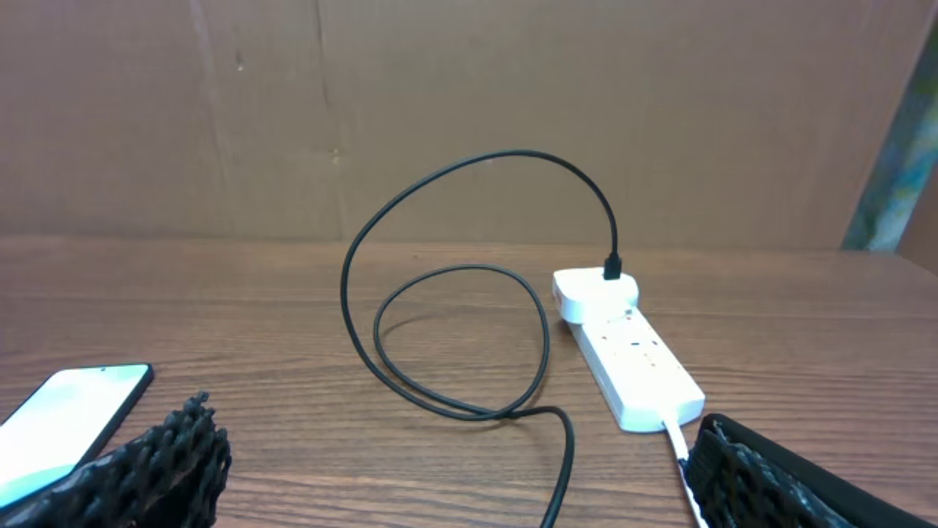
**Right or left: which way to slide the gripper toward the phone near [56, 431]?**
Pretty sure it's left.

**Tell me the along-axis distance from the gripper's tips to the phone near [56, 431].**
171 millimetres ahead.

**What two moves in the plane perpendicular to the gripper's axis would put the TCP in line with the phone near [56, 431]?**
Go 280 millimetres to the left and 168 millimetres down.

